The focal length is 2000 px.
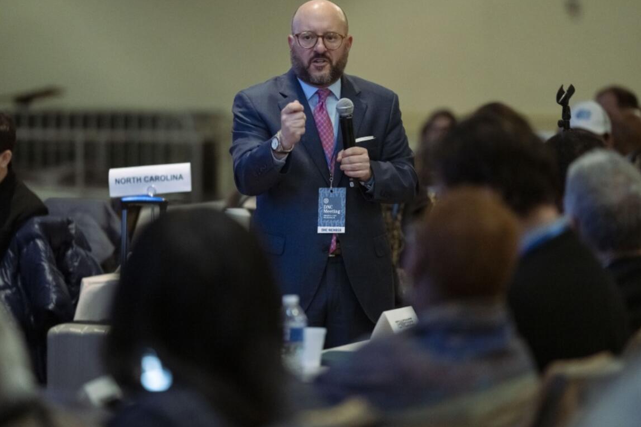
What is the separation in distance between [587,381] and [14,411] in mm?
1272

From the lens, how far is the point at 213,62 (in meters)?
19.8

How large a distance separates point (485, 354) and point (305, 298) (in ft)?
11.4

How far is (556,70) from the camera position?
62.4 feet

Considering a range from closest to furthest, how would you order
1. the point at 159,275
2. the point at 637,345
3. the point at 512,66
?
the point at 159,275, the point at 637,345, the point at 512,66

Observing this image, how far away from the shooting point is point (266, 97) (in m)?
7.09

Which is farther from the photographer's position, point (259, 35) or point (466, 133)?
point (259, 35)

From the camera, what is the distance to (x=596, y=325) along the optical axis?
4.22 m

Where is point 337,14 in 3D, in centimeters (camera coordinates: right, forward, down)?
(6, 703, -70)

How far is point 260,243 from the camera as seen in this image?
10.7ft

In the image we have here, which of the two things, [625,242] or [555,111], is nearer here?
[625,242]

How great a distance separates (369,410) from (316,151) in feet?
12.1

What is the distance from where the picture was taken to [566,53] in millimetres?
19038

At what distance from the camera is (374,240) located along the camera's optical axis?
23.1 ft

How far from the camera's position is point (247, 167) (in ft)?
21.8

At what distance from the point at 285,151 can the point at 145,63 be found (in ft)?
44.1

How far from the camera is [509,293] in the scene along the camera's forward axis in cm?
425

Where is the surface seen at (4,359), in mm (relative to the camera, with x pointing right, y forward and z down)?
(-435, 2763, 201)

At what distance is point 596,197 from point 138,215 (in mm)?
4430

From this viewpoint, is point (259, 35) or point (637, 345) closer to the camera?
point (637, 345)

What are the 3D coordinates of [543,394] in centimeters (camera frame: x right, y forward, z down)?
(41, 368, 33)

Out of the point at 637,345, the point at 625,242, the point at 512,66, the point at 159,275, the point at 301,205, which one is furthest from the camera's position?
the point at 512,66

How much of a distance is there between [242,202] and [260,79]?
8760 millimetres
